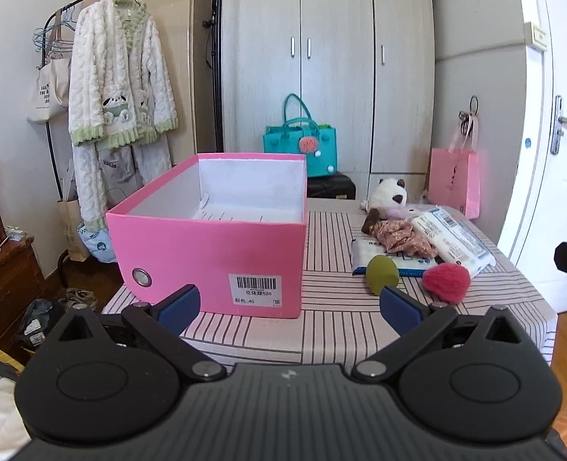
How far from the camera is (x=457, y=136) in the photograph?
0.979 meters

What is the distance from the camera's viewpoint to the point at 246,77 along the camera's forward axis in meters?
1.091

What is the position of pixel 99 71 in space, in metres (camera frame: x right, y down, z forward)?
(-0.646, -0.547, 0.699)

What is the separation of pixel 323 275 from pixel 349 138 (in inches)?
41.47

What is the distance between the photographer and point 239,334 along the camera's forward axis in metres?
0.262

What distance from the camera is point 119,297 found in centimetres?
29.5

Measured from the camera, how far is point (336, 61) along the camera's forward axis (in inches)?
42.45

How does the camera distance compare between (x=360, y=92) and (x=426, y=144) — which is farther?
(x=426, y=144)

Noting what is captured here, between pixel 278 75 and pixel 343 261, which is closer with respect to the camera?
pixel 343 261

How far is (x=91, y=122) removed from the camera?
0.721m

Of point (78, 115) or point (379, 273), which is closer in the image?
point (379, 273)

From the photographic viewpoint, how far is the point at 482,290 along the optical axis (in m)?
0.302

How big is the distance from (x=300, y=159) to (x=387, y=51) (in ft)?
3.361

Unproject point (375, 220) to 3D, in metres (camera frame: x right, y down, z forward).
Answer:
(0.159, -0.017, 0.471)

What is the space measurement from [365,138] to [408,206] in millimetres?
882

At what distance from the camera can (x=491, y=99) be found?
0.762m

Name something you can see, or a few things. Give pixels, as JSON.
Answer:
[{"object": "blue wipes pack", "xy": [364, 252]}]

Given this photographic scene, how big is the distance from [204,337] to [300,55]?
1.199m
